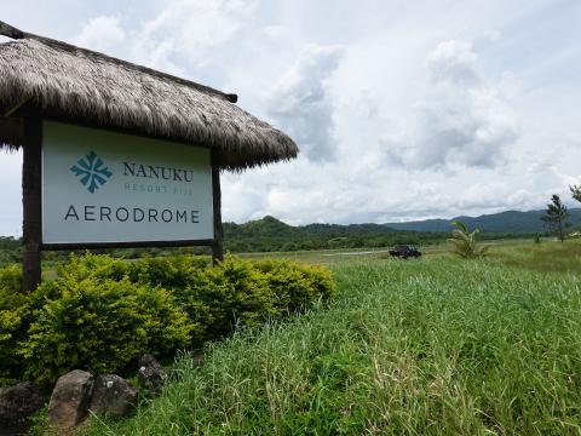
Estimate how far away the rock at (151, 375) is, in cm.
412.9
